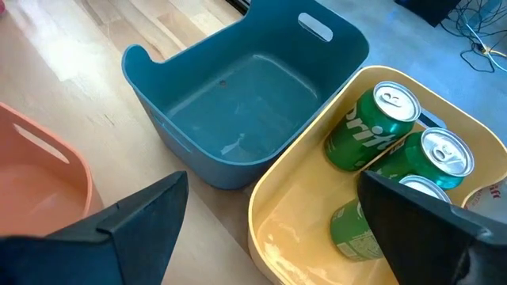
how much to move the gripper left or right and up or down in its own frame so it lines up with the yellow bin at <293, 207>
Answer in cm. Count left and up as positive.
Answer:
(-4.1, -13.5)
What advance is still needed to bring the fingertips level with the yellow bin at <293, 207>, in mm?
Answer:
178
